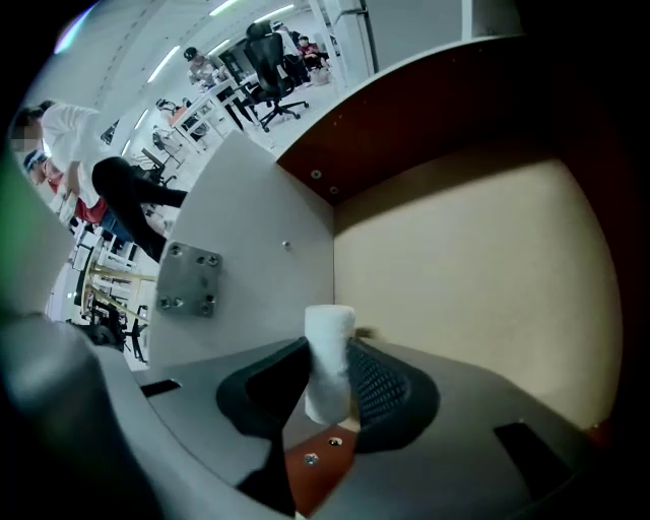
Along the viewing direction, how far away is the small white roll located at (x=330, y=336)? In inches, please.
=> 3.9 in.
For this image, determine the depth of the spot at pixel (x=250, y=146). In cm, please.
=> 12.5 cm.
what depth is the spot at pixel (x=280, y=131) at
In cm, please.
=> 139.0 cm.
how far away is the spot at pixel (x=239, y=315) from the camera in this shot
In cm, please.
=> 8.9 cm.
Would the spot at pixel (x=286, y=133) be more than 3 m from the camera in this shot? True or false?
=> False.
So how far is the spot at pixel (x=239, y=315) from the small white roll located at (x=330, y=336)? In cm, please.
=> 6.3 cm.
